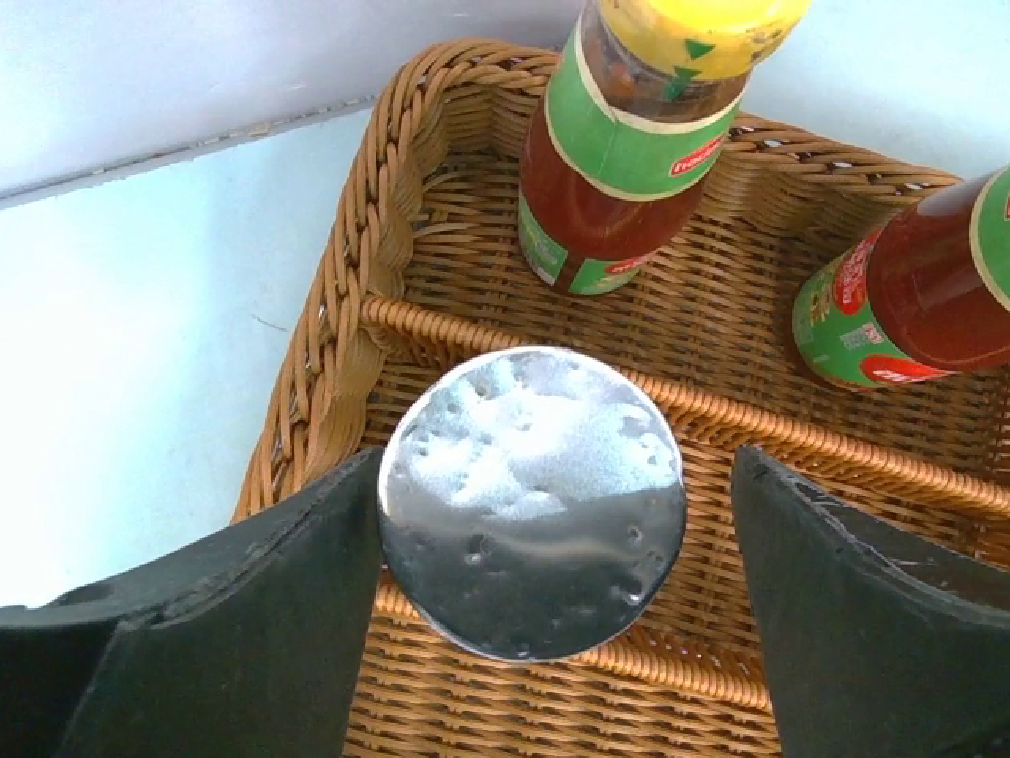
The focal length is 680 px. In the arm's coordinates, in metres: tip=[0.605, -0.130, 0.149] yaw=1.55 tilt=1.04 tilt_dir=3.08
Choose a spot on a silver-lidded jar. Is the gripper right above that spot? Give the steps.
Silver-lidded jar: at (529, 472)
Going straight down, the gripper lands at: (561, 462)
Error right in the image ≈ -0.008 m
Error up in the image ≈ -0.003 m
Image right, in the arm's axes = (cos(yaw), sin(yaw)) = (cos(1.55), sin(1.55)) = (0.021, 1.000)
Image up, in the arm's axes = (-sin(yaw), cos(yaw)) = (-1.000, 0.021)
Move = error right × image right + error up × image up = -0.008 × (0.021, 1.000) + (-0.003) × (-1.000, 0.021) = (0.003, -0.008) m
New position = tip + move = (0.605, -0.130) + (0.003, -0.008) = (0.608, -0.138) m
Length of the move = √(0.003² + (-0.008)²) = 0.009 m
Lined up (within 0.02 m)? 0.009 < 0.02, so yes
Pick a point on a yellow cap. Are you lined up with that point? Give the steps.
Yellow cap: at (696, 38)
Going straight down, the gripper lands at: (561, 462)
Error right in the image ≈ 0.016 m
Error up in the image ≈ 0.057 m
Image right, in the arm's axes = (cos(yaw), sin(yaw)) = (cos(1.55), sin(1.55)) = (0.021, 1.000)
Image up, in the arm's axes = (-sin(yaw), cos(yaw)) = (-1.000, 0.021)
Move = error right × image right + error up × image up = 0.016 × (0.021, 1.000) + 0.057 × (-1.000, 0.021) = (-0.057, 0.017) m
New position = tip + move = (0.605, -0.130) + (-0.057, 0.017) = (0.548, -0.113) m
Length of the move = √((-0.057)² + 0.017²) = 0.059 m
Lined up (within 0.02 m)? 0.059 ≥ 0.02, so no
